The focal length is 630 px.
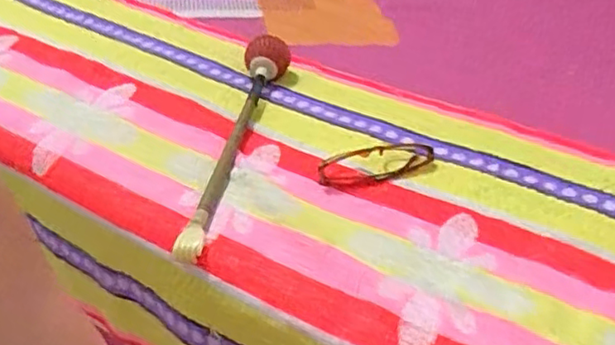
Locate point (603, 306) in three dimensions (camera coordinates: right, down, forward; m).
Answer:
(0.255, 0.116, 0.546)

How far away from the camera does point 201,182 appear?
2.185 feet

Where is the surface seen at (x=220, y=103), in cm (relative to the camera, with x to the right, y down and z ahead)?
(-10.7, -8.6, 77.5)

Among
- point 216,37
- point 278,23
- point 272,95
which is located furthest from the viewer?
point 278,23

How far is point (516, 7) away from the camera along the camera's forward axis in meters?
1.121

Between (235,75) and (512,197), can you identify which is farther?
(235,75)

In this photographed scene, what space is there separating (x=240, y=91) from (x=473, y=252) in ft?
1.202

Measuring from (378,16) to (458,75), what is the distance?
0.345m

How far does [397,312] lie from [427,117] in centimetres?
32.2

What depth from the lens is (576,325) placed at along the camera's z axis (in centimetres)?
52.4

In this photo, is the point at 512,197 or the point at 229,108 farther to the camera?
the point at 229,108

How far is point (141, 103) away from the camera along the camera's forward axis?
771 mm

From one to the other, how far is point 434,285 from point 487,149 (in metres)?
0.239

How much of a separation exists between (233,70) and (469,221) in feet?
1.249

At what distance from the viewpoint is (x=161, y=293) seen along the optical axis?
2.131 feet

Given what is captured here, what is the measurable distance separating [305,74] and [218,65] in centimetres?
11.8

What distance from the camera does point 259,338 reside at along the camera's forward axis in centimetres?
57.6

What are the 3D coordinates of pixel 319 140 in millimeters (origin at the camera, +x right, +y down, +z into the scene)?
(14, -38, 745)

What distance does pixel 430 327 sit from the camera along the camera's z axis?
52.6 cm

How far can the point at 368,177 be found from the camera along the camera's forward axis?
67.9cm

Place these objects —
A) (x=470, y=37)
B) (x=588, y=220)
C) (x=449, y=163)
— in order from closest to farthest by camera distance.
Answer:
(x=588, y=220) < (x=449, y=163) < (x=470, y=37)

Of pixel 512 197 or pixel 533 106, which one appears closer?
pixel 512 197

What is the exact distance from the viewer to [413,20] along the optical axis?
129.2 cm
